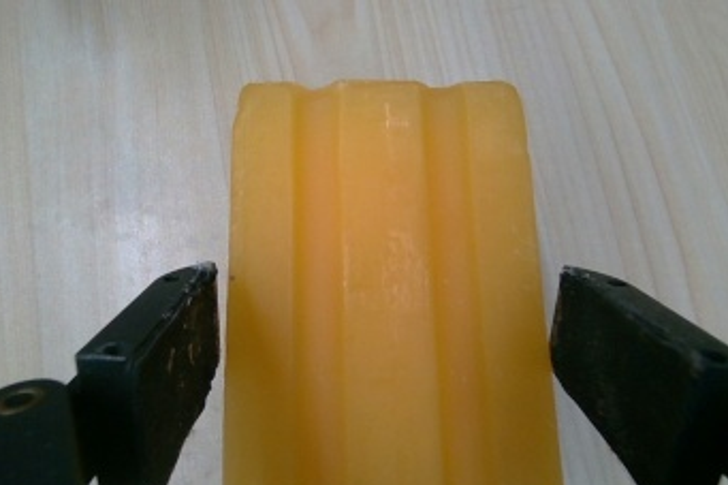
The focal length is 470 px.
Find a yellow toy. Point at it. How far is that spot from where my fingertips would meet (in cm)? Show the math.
Where the fingertips would meet: pixel (375, 283), depth ≈ 11.2 cm
Yellow toy: pixel (383, 298), depth ≈ 10.2 cm
Ahead = object depth - fingertip depth = 10.2 - 11.2 = -1.0 cm
Right of the fingertips ≈ 0.1 cm
Down from the fingertips ≈ 0.3 cm
Distance = √(ahead² + right² + down²) = √((-1.0)² + 0.1² + 0.3²) = 1.0 cm
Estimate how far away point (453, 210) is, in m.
0.107
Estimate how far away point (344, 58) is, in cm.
20.8
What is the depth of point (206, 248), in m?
0.192
